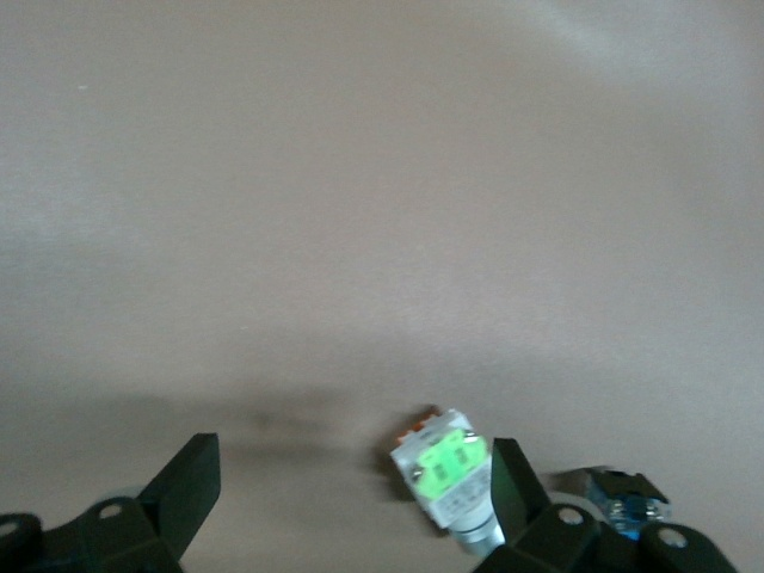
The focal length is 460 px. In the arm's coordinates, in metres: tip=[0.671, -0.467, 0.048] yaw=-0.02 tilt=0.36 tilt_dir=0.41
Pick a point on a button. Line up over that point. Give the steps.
Button: pixel (448, 476)
Where the gripper would land: (327, 433)
Error right in the image: about 0.046 m
Error up in the image: about -0.016 m
Image right, in the arm's axes = (cos(yaw), sin(yaw)) = (cos(-0.02), sin(-0.02)) = (1.000, -0.020)
Image up, in the arm's axes = (-sin(yaw), cos(yaw)) = (0.020, 1.000)
Move = error right * image right + error up * image up = 0.046 * (1.000, -0.020) + (-0.016) * (0.020, 1.000) = (0.046, -0.017) m
Target = tip + move = (0.671, -0.467) + (0.046, -0.017) = (0.717, -0.484) m
Distance to move = sqrt(0.046^2 + (-0.017)^2) = 0.049 m
Already lined up (within 0.02 m)? 0.049 >= 0.02, so no
